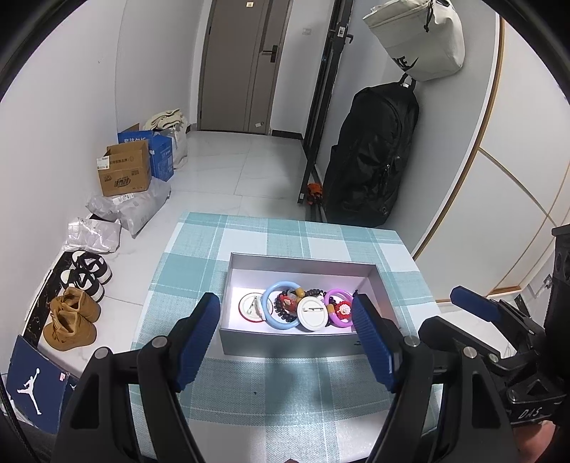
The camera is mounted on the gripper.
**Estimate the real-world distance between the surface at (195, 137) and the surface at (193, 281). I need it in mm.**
About 2215 millimetres

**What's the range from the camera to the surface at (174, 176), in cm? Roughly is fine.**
About 130 centimetres

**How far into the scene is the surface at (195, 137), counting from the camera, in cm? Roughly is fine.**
About 198 centimetres

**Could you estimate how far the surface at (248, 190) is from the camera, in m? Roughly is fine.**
About 1.31 metres

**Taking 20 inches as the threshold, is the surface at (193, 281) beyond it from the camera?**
No

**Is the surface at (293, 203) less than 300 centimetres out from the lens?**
Yes

